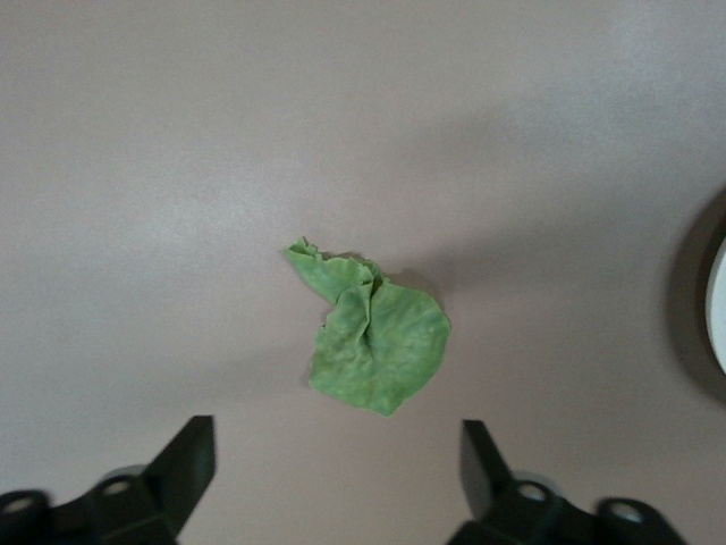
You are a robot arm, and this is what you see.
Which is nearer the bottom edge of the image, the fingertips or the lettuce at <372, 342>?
The fingertips.
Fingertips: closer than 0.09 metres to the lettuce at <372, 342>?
Nope.
